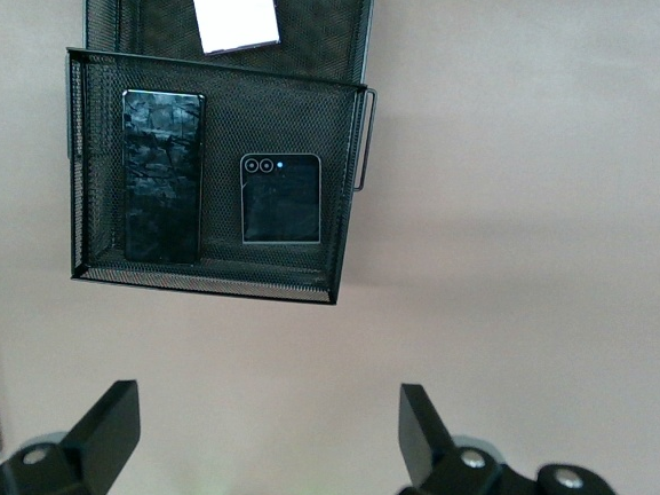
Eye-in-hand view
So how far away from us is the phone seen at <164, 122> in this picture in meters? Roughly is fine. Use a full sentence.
Seen from the camera, the phone seen at <164, 122> lies at a depth of 0.38 meters.
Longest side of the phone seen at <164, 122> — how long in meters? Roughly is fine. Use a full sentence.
The span of the phone seen at <164, 122> along its longest direction is 0.15 meters.
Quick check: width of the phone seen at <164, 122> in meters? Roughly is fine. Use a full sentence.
The breadth of the phone seen at <164, 122> is about 0.07 meters.
